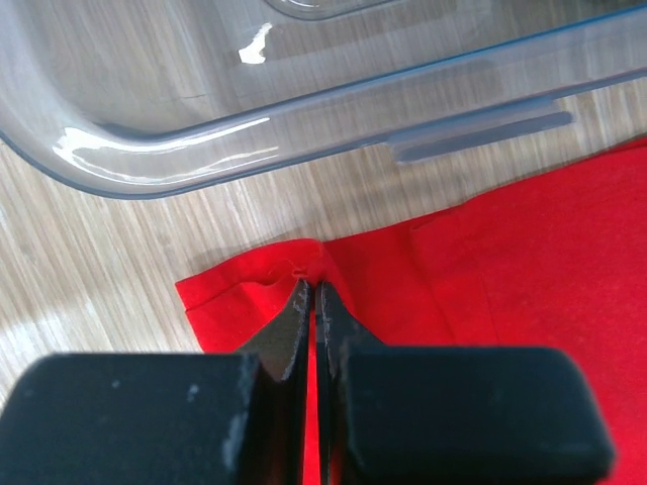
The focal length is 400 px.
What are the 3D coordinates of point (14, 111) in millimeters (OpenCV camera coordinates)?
(-73, -31, 92)

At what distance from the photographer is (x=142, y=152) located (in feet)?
0.302

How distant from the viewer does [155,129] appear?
0.587ft

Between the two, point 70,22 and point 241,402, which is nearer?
point 241,402

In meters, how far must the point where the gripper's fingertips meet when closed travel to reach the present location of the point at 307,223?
0.044

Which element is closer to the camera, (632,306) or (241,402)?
(241,402)

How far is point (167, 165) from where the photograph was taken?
0.091m

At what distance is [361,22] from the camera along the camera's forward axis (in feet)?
0.541

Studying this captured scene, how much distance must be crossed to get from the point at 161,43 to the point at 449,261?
0.159m

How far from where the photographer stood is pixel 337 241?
0.182 m

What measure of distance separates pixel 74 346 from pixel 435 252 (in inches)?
7.33

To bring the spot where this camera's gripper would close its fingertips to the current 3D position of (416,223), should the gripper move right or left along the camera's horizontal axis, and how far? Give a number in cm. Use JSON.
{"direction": "right", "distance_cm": 4.5}

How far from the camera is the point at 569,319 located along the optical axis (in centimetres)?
18.0

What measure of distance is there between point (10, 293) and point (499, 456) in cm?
24.2

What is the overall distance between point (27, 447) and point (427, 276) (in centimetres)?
16.5

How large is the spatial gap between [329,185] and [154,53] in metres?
0.096

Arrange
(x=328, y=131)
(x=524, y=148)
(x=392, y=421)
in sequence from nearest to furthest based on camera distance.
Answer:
1. (x=392, y=421)
2. (x=328, y=131)
3. (x=524, y=148)

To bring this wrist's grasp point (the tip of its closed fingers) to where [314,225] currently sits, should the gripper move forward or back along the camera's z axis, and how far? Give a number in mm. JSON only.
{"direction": "forward", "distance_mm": 33}

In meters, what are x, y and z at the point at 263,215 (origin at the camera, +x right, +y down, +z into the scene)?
(-0.028, -0.013, 0.184)

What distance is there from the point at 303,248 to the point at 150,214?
0.246 feet

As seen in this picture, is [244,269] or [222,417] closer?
[222,417]

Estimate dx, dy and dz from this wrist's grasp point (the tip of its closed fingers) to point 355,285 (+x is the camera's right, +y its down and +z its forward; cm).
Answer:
(1.8, 0.1, 3.4)

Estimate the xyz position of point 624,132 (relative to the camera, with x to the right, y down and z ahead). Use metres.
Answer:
(0.128, -0.048, 0.167)

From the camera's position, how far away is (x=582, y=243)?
17.4cm

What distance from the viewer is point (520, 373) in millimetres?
33

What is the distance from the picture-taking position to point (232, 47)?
0.559 ft

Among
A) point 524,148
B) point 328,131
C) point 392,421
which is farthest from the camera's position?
point 524,148
